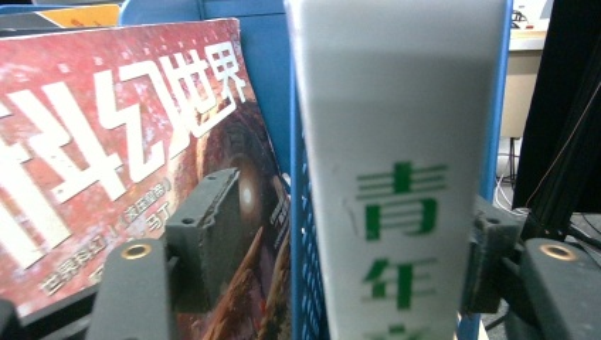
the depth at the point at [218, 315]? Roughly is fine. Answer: Roughly 149 millimetres.
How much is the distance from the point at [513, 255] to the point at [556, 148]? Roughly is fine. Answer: Roughly 1179 millimetres.
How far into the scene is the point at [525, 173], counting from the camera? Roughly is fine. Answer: Roughly 1047 millimetres.
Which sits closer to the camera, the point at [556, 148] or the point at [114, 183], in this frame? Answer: The point at [114, 183].
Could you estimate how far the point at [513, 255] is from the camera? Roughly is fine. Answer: Roughly 71 millimetres.
